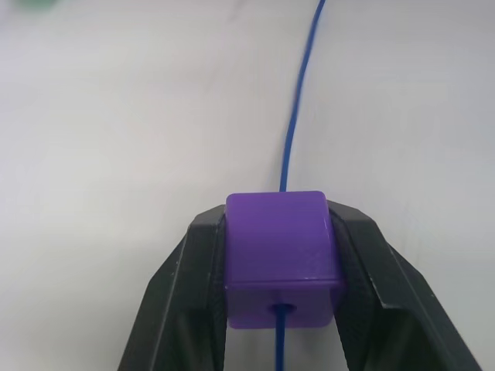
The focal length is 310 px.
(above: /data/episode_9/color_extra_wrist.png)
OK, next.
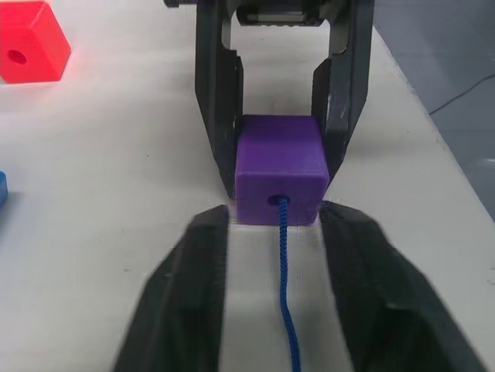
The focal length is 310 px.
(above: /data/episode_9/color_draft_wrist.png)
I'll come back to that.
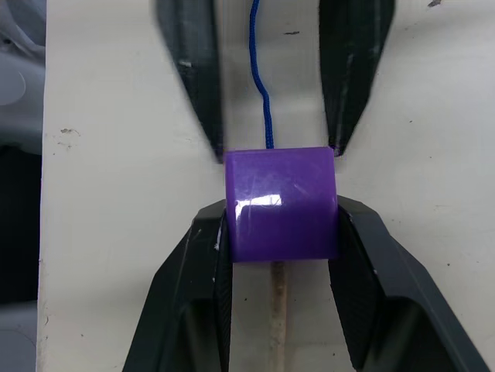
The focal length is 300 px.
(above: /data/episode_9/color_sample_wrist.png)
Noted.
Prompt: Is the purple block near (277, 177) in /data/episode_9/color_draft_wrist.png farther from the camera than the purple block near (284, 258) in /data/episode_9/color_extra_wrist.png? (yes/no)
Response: yes

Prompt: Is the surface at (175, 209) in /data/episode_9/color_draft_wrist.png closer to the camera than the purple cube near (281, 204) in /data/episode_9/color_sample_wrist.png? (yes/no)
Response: no

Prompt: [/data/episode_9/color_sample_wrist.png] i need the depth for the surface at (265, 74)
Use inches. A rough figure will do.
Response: 5 inches

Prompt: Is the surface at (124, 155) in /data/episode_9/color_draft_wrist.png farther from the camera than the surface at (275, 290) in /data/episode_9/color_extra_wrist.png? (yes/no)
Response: yes

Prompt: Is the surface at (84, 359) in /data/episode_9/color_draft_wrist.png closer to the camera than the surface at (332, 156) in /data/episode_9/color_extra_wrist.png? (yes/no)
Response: yes

